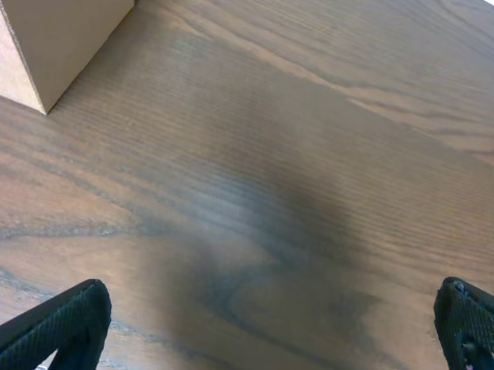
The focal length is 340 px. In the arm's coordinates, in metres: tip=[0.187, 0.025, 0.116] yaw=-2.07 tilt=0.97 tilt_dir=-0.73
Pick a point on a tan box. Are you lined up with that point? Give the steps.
Tan box: pixel (21, 41)
Spot straight below the gripper: (200, 337)
Error right in the image: about -0.121 m
Error up in the image: about 0.136 m
Image right, in the arm's axes = (cos(yaw), sin(yaw)) = (cos(-2.07), sin(-2.07)) = (-0.479, -0.878)
Image up, in the arm's axes = (-sin(yaw), cos(yaw)) = (0.878, -0.479)
Move = error right * image right + error up * image up = -0.121 * (-0.479, -0.878) + 0.136 * (0.878, -0.479) = (0.177, 0.041) m
Target = tip + move = (0.187, 0.025) + (0.177, 0.041) = (0.364, 0.066) m
Distance to move = sqrt(0.177^2 + 0.041^2) = 0.182 m
Lined up (within 0.02 m)? 0.182 >= 0.02, so no
